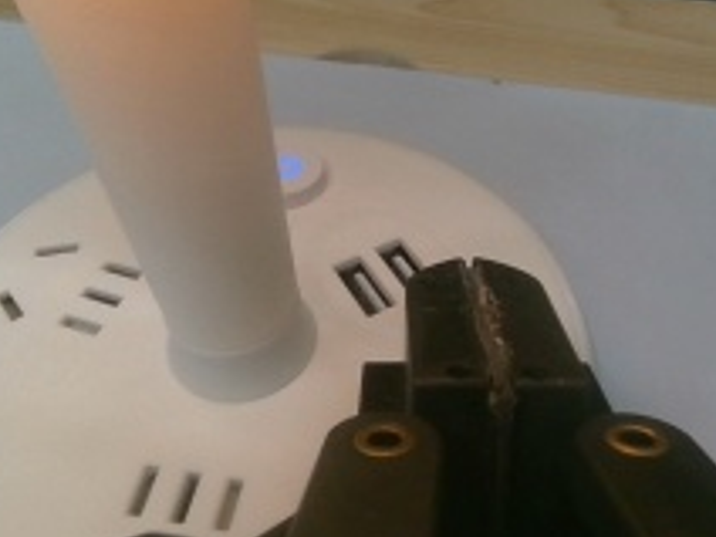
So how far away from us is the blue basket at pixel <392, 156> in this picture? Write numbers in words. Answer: not in view
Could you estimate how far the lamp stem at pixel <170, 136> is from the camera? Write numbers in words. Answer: eight centimetres
